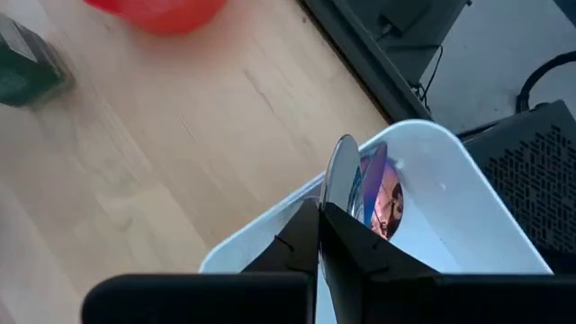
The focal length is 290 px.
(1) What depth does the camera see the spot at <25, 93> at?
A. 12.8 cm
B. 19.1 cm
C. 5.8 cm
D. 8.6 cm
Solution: B.
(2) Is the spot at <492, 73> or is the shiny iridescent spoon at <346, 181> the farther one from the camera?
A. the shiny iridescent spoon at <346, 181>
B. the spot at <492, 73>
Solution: B.
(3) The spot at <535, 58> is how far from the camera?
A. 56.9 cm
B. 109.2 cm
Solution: B.
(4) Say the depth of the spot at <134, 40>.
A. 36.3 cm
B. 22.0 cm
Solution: B.
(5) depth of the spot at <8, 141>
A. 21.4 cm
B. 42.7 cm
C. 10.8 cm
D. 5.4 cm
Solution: A.
